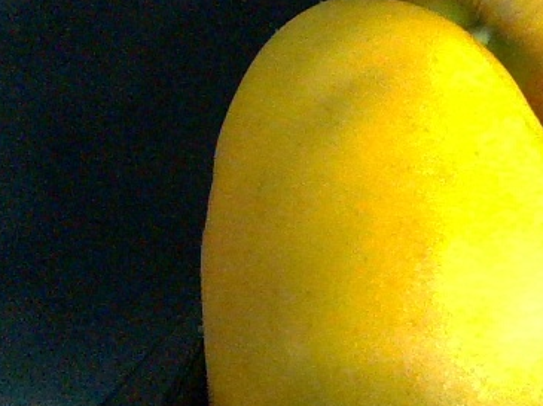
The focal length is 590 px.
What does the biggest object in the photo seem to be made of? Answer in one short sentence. It seems to be natural fruit with a smooth skin.
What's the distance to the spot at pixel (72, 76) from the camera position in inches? ~5.4 in.
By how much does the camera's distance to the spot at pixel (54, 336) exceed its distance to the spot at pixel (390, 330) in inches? ~2.9 in.
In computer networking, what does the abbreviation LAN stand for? Local area network
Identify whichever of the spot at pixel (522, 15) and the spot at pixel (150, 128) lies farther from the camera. The spot at pixel (150, 128).
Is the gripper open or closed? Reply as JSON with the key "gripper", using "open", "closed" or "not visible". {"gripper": "not visible"}
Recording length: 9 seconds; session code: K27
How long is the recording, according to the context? 9 seconds
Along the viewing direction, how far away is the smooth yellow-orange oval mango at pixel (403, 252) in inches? ~2.4 in.
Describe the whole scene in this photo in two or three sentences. A smooth, rounded yellow fruit that looks like a mango fills much of the view, brightly lit on its right side. Part of another yellowish fruit shows behind it at the top right. The left side of the photo is very dark.
